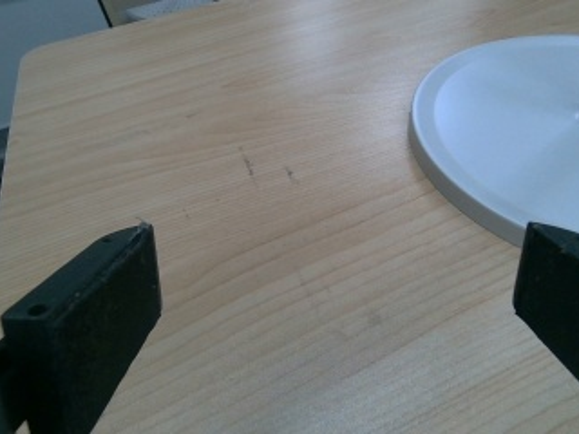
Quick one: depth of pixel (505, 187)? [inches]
about 7.7in
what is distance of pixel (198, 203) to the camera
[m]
about 0.225m
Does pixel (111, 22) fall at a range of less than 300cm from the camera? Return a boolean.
true
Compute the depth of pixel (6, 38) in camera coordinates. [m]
about 1.123m
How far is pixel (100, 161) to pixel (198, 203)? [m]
about 0.086m
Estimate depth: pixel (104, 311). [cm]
about 7.0cm
